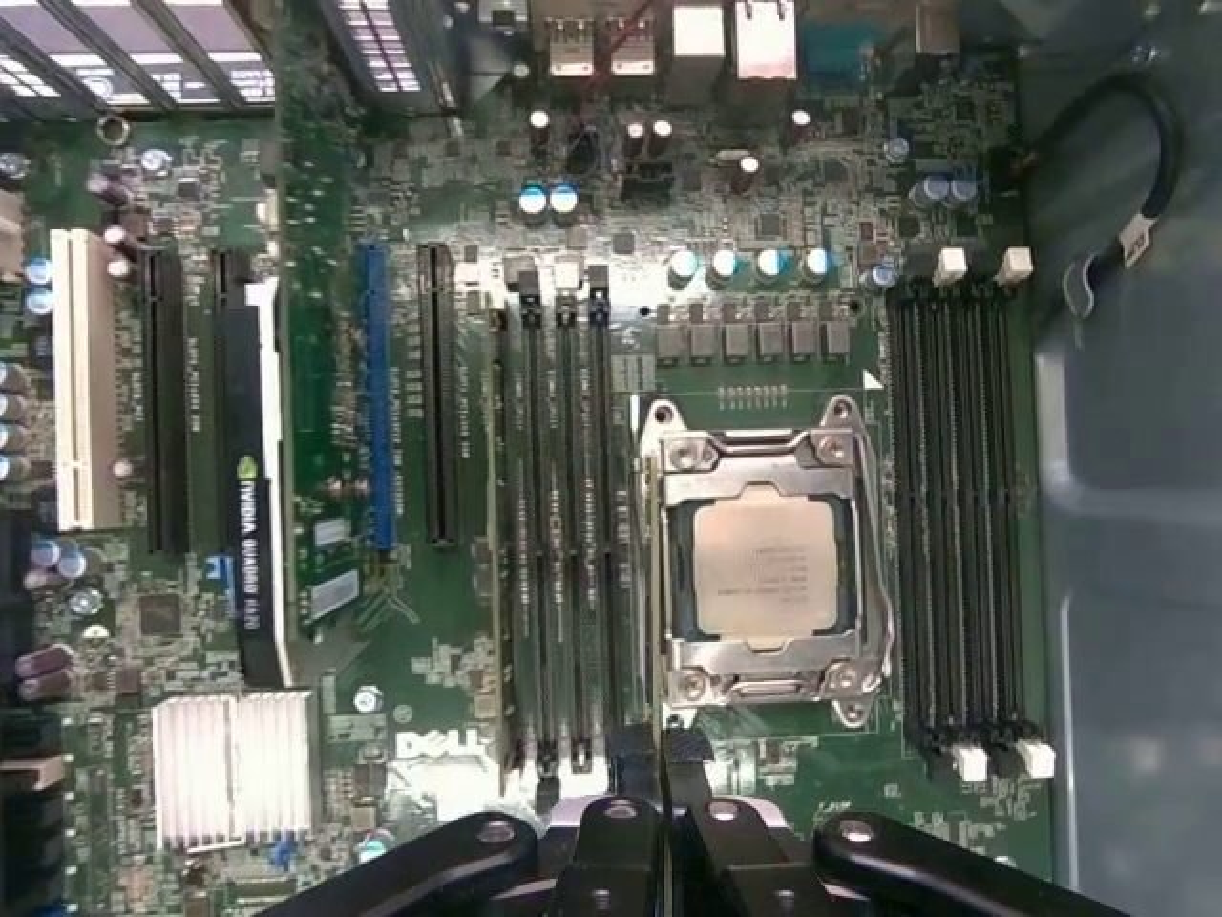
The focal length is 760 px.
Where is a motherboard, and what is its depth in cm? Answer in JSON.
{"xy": [451, 449], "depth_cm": 22.6}
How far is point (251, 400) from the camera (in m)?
0.160
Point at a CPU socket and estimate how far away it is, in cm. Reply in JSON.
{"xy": [770, 606], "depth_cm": 22.6}
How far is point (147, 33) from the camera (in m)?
0.188
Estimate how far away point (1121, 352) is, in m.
0.207
